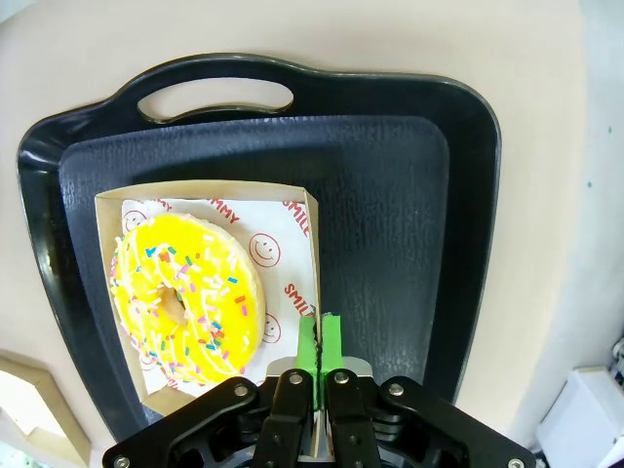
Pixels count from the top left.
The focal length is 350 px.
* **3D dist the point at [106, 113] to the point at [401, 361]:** 241 millimeters
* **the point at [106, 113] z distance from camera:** 164 millimeters
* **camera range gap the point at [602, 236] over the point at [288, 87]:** 879 millimeters
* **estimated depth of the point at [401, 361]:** 230 millimeters
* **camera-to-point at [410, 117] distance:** 173 millimeters
